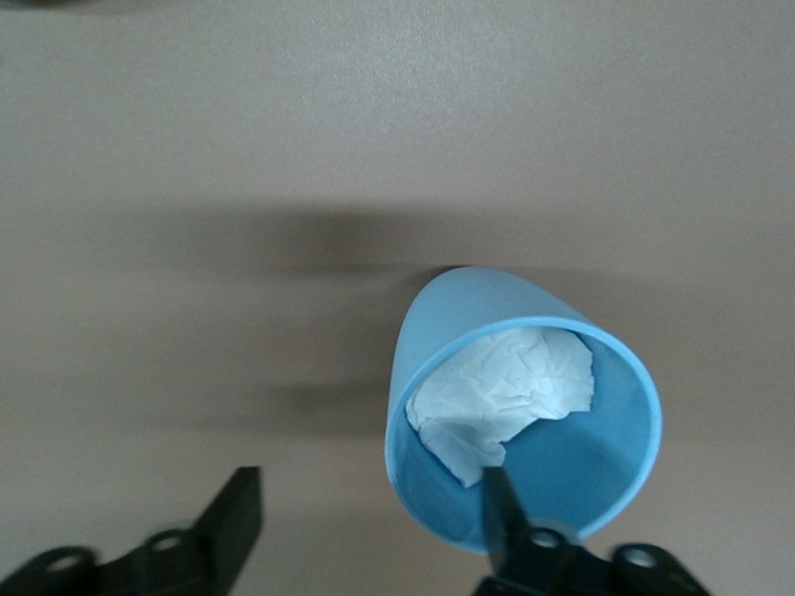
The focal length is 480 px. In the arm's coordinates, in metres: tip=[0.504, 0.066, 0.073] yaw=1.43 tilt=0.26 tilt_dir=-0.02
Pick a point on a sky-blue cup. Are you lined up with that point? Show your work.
Sky-blue cup: at (578, 468)
Spot straight below the gripper: (375, 373)
Gap right in the picture ≈ 0.071 m
Gap up in the picture ≈ 0.005 m (measured in the arm's xy plane; from this camera angle, the point appears below the landing spot)
Picture right, in the arm's axes = (cos(yaw), sin(yaw)) = (cos(1.43), sin(1.43)) = (0.140, 0.990)
Picture up, in the arm's axes = (-sin(yaw), cos(yaw)) = (-0.990, 0.140)
Move = gap right · picture right + gap up · picture up = 0.071 · (0.140, 0.990) + 0.005 · (-0.990, 0.140) = (0.005, 0.071) m
Goal = tip + move = (0.504, 0.066) + (0.005, 0.071) = (0.509, 0.137) m
Length of the move = √(0.005² + 0.071²) = 0.071 m
Lined up (within 0.02 m)? 0.071 ≥ 0.02, so no
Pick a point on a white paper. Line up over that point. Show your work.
White paper: at (514, 378)
Spot straight below the gripper: (375, 373)
Gap right in the picture ≈ 0.055 m
Gap up in the picture ≈ 0.024 m
Picture right, in the arm's axes = (cos(yaw), sin(yaw)) = (cos(1.43), sin(1.43)) = (0.140, 0.990)
Picture up, in the arm's axes = (-sin(yaw), cos(yaw)) = (-0.990, 0.140)
Move = gap right · picture right + gap up · picture up = 0.055 · (0.140, 0.990) + 0.024 · (-0.990, 0.140) = (-0.016, 0.058) m
Goal = tip + move = (0.504, 0.066) + (-0.016, 0.058) = (0.488, 0.124) m
Length of the move = √((-0.016)² + 0.058²) = 0.060 m
Lined up before moving (within 0.02 m)? 0.060 ≥ 0.02, so no
